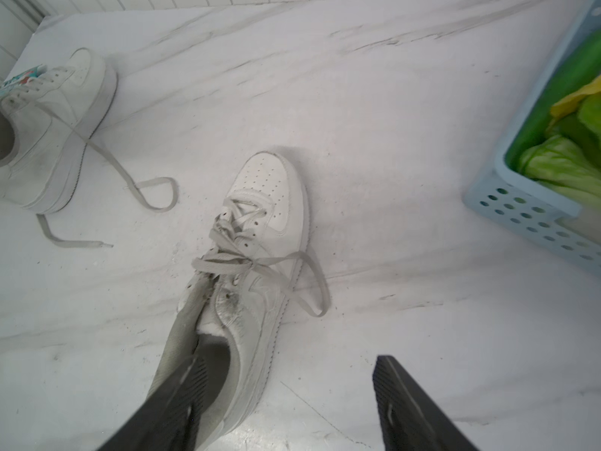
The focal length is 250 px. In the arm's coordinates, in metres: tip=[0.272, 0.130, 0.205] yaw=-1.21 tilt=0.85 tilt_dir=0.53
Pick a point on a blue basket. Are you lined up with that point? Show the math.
Blue basket: pixel (503, 195)
Where the gripper would land, going straight down: (323, 344)
Offset right in the image ≈ 0.172 m
Offset up in the image ≈ 0.122 m
Image right, in the arm's axes = (cos(yaw), sin(yaw)) = (cos(-1.21), sin(-1.21)) = (0.353, -0.936)
Image up, in the arm's axes = (-sin(yaw), cos(yaw)) = (0.936, 0.353)
Move = offset right * image right + offset up * image up = 0.172 * (0.353, -0.936) + 0.122 * (0.936, 0.353) = (0.175, -0.118) m
Goal = tip + move = (0.272, 0.130) + (0.175, -0.118) = (0.447, 0.012) m
Length of the move = sqrt(0.175^2 + (-0.118)^2) = 0.211 m
Lined up (within 0.02 m)? 0.211 >= 0.02, so no
